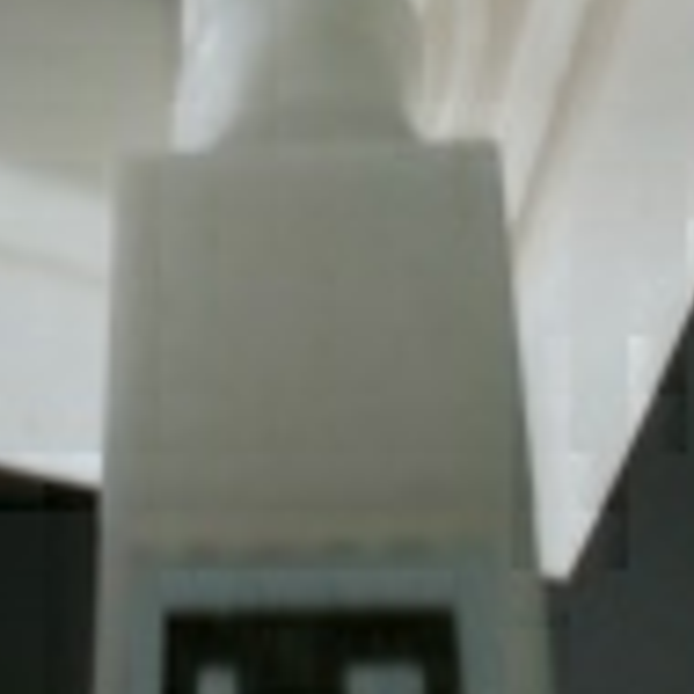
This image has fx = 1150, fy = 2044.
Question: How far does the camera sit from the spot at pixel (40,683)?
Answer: 20.7 cm

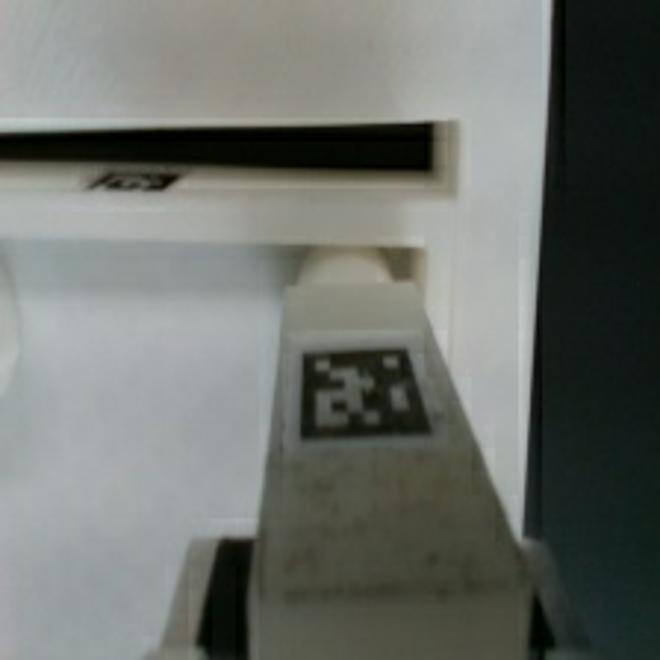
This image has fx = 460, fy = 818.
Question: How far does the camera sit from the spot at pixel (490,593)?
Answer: 5.1 cm

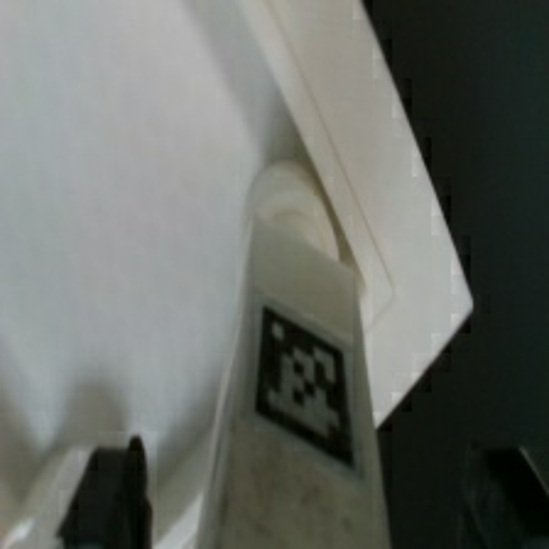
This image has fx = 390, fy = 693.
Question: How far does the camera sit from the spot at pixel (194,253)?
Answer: 14.7 cm

